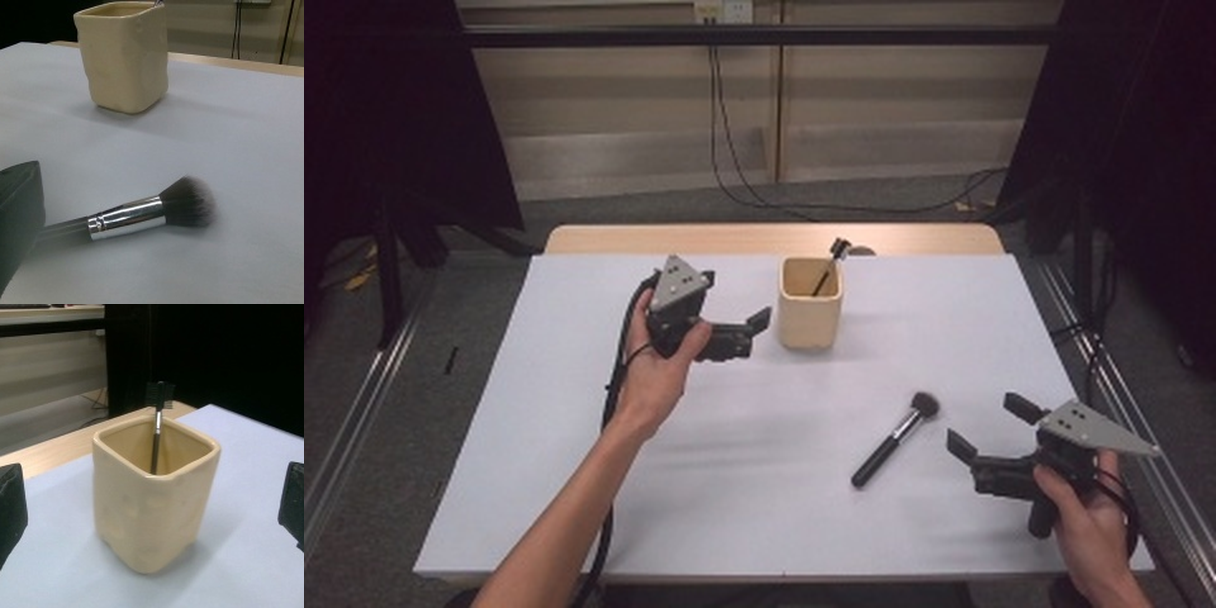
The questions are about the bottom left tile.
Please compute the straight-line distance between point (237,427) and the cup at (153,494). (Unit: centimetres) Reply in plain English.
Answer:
It comes to 37.0 cm.
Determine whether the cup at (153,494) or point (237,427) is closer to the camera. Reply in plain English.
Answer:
The cup at (153,494) is closer.
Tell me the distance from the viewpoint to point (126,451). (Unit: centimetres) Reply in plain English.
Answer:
Somewhere near 25.1 cm.
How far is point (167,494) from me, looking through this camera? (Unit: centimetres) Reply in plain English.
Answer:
Around 18.4 cm.
